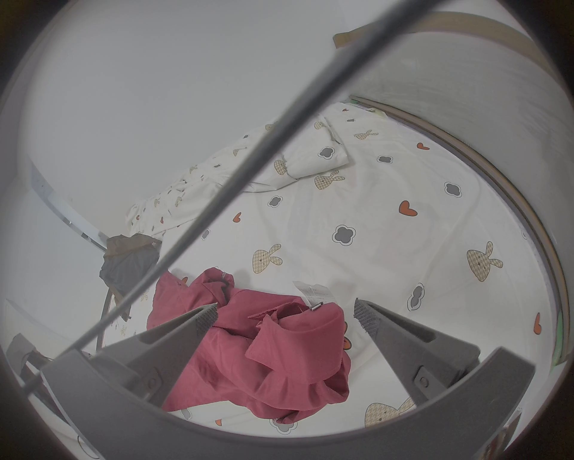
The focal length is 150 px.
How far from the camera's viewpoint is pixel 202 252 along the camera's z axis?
46.5 centimetres

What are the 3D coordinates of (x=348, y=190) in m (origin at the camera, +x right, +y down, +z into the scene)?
(0.153, -0.099, 0.360)

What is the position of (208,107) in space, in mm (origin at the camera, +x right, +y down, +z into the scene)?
(-464, -726, 707)

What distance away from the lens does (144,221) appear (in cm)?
88.1

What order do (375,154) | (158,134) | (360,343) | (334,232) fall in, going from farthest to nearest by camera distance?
(158,134), (375,154), (334,232), (360,343)

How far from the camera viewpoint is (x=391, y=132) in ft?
1.396

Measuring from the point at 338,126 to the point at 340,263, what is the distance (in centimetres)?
60.8

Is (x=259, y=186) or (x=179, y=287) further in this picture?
(x=259, y=186)

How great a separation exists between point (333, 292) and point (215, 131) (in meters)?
1.066

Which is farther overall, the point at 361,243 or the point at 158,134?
the point at 158,134

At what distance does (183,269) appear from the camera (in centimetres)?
46.0

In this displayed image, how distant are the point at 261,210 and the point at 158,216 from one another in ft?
2.799

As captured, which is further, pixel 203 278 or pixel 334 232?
pixel 334 232

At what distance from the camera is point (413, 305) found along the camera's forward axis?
17.8 centimetres

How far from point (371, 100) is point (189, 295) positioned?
1046 millimetres

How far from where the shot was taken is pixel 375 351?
168 millimetres

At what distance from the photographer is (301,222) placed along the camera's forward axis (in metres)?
0.363

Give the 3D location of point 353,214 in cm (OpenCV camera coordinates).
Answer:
(14.3, -3.3, 31.6)

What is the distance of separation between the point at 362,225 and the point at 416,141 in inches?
14.93

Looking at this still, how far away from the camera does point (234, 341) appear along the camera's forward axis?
195mm

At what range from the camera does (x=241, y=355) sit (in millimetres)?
176

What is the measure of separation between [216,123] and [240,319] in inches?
41.03

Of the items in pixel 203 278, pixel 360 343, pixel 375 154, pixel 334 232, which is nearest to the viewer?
pixel 360 343
